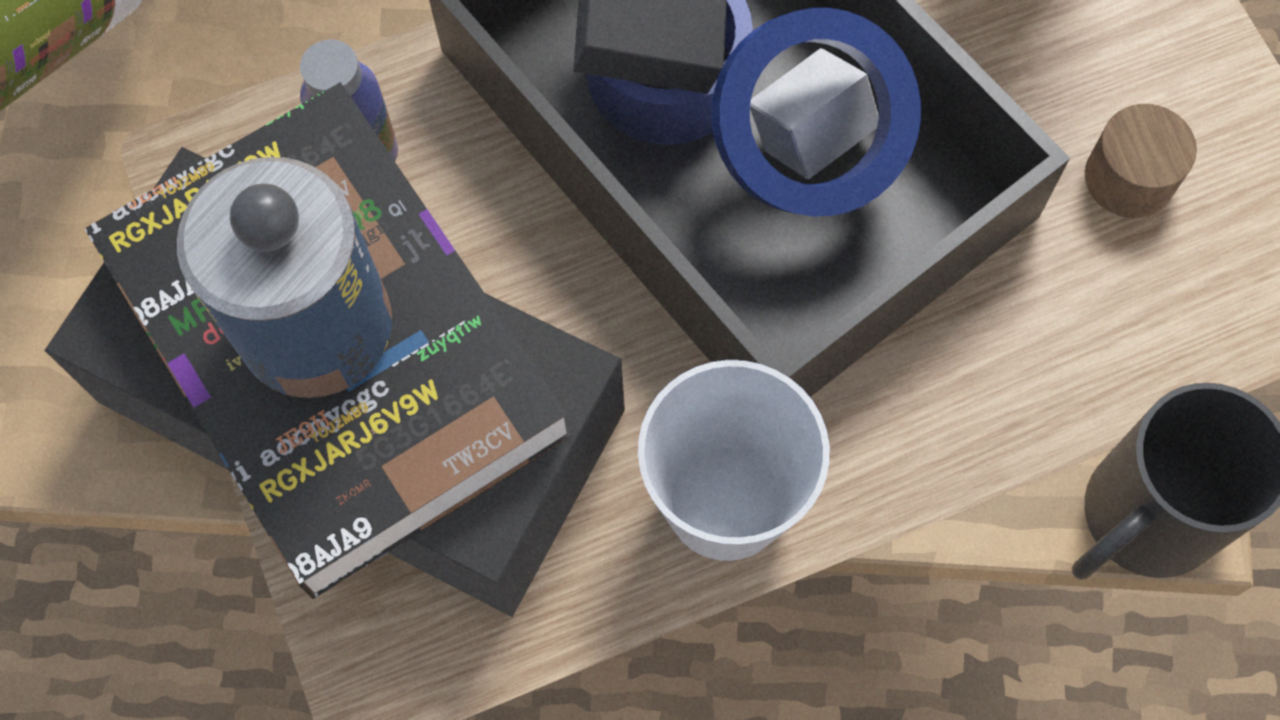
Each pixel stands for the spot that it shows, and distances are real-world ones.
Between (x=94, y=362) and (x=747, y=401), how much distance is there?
326 millimetres

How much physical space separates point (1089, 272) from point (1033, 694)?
638 millimetres

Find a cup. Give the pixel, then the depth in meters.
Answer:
(733, 457), 0.879 meters

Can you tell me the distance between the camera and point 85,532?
1.506 metres

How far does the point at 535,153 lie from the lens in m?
0.935

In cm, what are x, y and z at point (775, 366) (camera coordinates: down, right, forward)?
(0.3, 6.8, 82.1)

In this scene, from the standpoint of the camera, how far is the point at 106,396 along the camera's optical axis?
85.8cm

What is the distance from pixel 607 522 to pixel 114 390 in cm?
26.1

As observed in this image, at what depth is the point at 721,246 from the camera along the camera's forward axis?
92.2cm

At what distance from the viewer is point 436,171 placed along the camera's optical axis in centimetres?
94.3

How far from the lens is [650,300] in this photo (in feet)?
3.001

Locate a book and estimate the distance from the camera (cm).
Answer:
(371, 433), 76.5 cm

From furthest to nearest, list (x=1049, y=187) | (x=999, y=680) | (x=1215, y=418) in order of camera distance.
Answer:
1. (x=999, y=680)
2. (x=1049, y=187)
3. (x=1215, y=418)

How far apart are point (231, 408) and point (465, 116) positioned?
0.863ft

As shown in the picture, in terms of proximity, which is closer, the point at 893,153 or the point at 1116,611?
the point at 893,153

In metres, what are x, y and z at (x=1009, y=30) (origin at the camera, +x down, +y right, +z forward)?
(-0.195, 0.218, 0.969)

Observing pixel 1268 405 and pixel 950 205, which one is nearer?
pixel 950 205

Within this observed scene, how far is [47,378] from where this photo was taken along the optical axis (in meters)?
0.904

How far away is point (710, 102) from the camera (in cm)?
91.0
